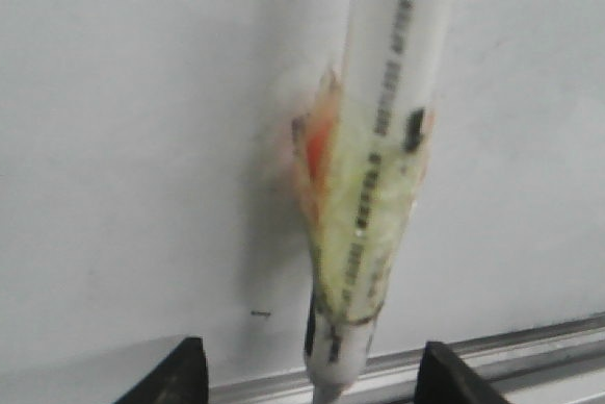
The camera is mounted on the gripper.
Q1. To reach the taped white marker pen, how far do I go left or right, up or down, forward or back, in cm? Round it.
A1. Right by 1 cm, up by 6 cm and back by 1 cm.

